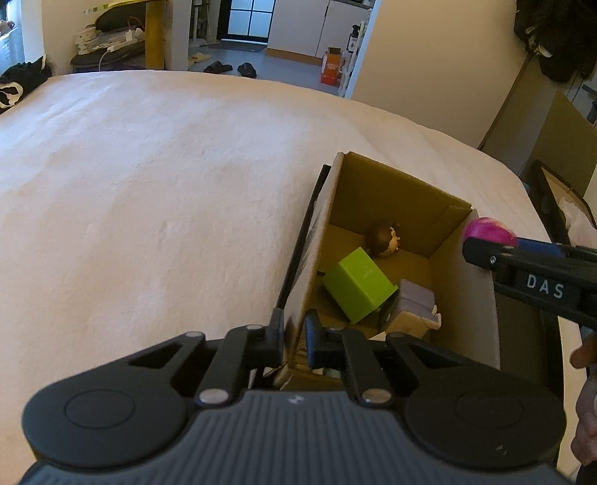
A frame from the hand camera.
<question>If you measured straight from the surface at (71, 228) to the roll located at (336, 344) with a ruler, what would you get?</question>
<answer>I can't find the roll in this picture.</answer>
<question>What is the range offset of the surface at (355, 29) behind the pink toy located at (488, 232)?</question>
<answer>about 111.5 centimeters</answer>
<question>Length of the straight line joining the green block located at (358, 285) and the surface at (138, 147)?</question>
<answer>about 36.4 centimeters</answer>
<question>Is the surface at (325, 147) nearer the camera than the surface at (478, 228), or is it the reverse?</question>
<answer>the surface at (478, 228)</answer>
